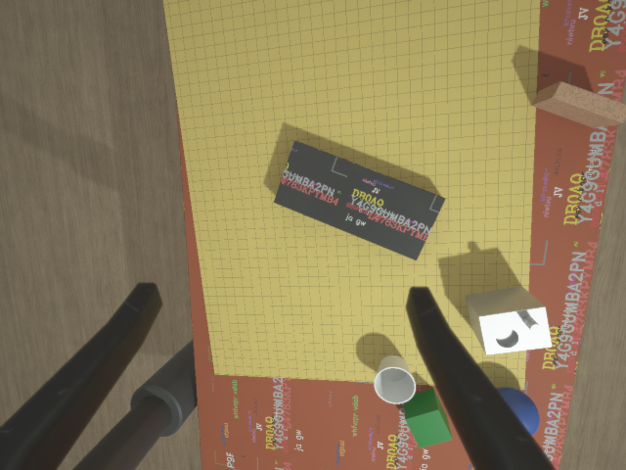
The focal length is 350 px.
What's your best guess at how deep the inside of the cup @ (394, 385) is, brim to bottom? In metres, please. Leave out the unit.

0.036

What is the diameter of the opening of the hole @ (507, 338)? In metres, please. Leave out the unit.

0.023

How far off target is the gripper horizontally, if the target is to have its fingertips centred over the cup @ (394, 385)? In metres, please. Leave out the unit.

0.232

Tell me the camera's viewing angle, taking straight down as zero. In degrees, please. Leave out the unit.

16

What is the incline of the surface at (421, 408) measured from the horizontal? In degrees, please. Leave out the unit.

89

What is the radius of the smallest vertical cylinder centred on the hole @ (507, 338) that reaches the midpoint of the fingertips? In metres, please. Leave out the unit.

0.217

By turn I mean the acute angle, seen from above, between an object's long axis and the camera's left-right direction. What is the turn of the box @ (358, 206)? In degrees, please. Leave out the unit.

21

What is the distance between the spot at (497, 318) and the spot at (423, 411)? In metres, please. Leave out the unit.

0.158

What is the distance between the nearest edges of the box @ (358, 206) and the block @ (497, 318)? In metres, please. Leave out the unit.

0.080

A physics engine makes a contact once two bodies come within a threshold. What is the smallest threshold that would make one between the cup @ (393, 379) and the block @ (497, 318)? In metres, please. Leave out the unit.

0.089

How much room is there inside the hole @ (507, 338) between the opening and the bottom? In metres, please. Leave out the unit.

0.009

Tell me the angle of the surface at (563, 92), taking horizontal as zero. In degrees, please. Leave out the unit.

0

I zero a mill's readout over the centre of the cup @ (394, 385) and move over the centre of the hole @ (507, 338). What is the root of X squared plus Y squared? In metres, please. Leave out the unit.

0.142

